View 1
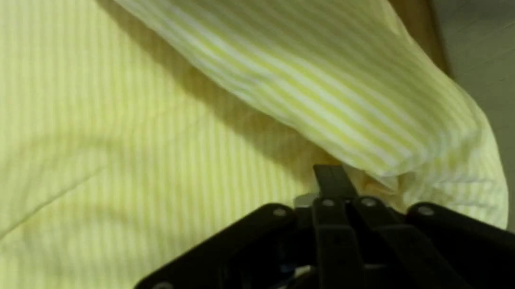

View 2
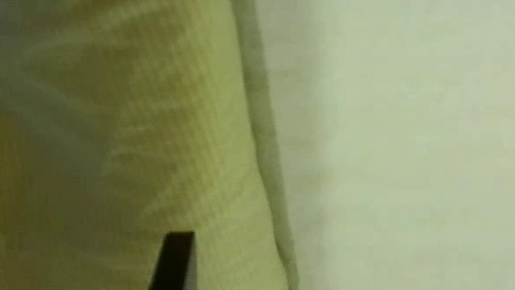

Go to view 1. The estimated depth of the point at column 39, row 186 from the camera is twenty-eight centimetres.
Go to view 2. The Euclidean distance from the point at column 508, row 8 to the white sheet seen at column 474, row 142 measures twelve centimetres.
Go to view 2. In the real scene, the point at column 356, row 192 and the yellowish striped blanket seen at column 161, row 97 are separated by twenty-two centimetres, point to point.
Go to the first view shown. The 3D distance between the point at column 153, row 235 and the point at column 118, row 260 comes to three centimetres.
